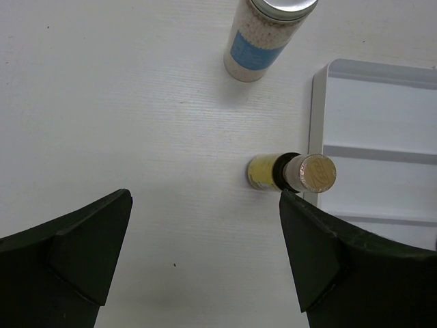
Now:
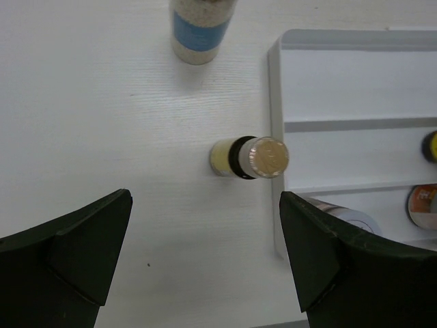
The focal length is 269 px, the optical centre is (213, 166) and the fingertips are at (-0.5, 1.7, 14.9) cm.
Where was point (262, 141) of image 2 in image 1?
[312, 157]
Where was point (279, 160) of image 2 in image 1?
[327, 177]
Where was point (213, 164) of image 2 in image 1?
[250, 176]
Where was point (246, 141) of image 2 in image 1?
[293, 157]
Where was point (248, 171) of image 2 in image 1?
[295, 184]
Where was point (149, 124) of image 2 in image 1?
[193, 131]
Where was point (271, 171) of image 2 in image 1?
[318, 186]
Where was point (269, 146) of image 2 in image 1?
[319, 163]
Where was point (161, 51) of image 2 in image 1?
[214, 66]
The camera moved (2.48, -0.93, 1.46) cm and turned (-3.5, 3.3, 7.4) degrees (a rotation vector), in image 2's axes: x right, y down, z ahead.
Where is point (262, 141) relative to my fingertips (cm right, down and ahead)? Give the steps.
Match in image 1: (312, 157)
Lens distortion: small
Corrected for the turn = (312, 157) rotated by (3.5, -3.3, -7.4) degrees = (292, 129)
Shift in x = 292 - 262 = 30 px
Pixels from centre = 292 - 213 = 79 px
Depth = (focal length * move right - pixels from centre * move ahead) / shift = (269 * 2.48 - 79 * 1.46) / 30 = (667.12 - 115.34) / 30 = 551.78 / 30 = 18.4 cm
Right of the camera = (x - centre x) * depth / focal length = (262 - 213) * 18.4 / 269 = 3.4 cm
Down from the camera = (y - centre y) * depth / focal length = (141 - 166) * 18.4 / 269 = -1.7 cm
Offset = (right, down, depth) - fingertips = (3.4, -1.7, 18.4) - (-0.5, 1.7, 14.9) = (3.9, -3.4, 3.5) cm
If I closed now, would that point be between the fingertips? no
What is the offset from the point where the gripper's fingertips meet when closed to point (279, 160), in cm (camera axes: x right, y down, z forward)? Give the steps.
Match in image 1: (327, 177)
Lens distortion: small
Corrected for the turn = (327, 177) rotated by (3.5, -3.3, -7.4) degrees = (309, 147)
Shift in x = 309 - 279 = 30 px
Pixels from centre = 309 - 213 = 96 px
Depth = (focal length * move right - pixels from centre * move ahead) / shift = (269 * 2.48 - 96 * 1.46) / 30 = (667.12 - 140.16) / 30 = 526.96 / 30 = 17.6 cm
Right of the camera = (x - centre x) * depth / focal length = (279 - 213) * 17.6 / 269 = 4.3 cm
Down from the camera = (y - centre y) * depth / focal length = (160 - 166) * 17.6 / 269 = -0.4 cm
Offset = (right, down, depth) - fingertips = (4.3, -0.4, 17.6) - (-0.5, 1.7, 14.9) = (4.8, -2.1, 2.7) cm
If I closed now, would that point be between the fingertips? no
